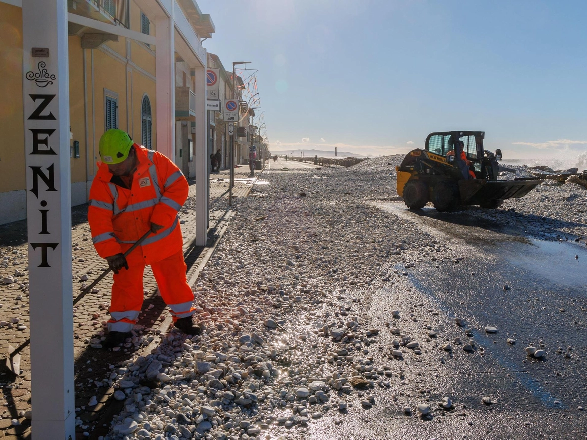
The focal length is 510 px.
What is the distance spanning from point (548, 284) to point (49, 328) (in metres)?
6.27

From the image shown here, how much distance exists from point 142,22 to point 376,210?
10941 mm

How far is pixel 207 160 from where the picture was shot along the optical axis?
8.76 m

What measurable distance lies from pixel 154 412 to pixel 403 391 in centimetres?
175

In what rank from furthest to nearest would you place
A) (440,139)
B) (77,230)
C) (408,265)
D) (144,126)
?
(144,126) > (440,139) > (77,230) > (408,265)

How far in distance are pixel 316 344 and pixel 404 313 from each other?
1364 millimetres

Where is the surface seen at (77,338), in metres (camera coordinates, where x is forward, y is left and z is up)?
(4.18, 1.83, -1.00)

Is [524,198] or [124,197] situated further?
[524,198]

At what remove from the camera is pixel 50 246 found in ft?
8.18

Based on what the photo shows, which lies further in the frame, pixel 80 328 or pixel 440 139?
pixel 440 139

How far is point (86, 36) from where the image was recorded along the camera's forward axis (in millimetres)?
11915

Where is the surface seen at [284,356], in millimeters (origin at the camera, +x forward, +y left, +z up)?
(4146, 77, -1119)

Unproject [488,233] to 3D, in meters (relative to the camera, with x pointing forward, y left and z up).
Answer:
(10.83, -4.02, -0.28)

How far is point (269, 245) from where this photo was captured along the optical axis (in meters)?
9.04

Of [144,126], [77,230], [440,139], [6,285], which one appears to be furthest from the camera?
[144,126]

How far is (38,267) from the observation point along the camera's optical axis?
2498 mm

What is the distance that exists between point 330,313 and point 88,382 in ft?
8.50

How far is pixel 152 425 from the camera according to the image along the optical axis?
2940 mm

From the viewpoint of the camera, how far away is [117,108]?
1514 centimetres

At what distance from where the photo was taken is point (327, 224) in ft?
38.5

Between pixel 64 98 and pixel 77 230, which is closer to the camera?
pixel 64 98

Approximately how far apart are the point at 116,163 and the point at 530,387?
11.6 feet

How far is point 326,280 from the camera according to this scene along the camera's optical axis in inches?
264
